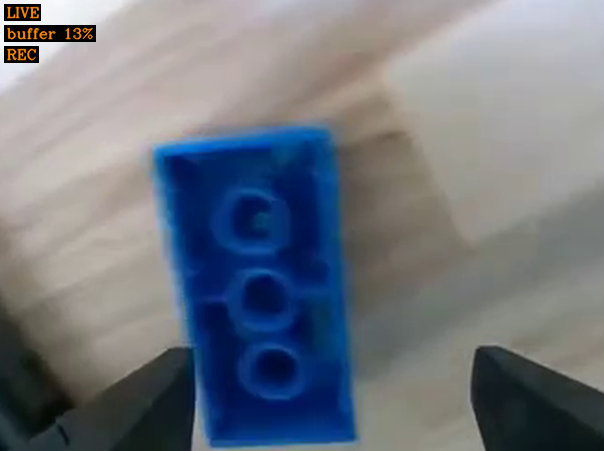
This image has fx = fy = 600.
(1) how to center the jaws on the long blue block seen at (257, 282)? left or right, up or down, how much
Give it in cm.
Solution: Left by 1.4 centimetres, up by 1.0 centimetres.
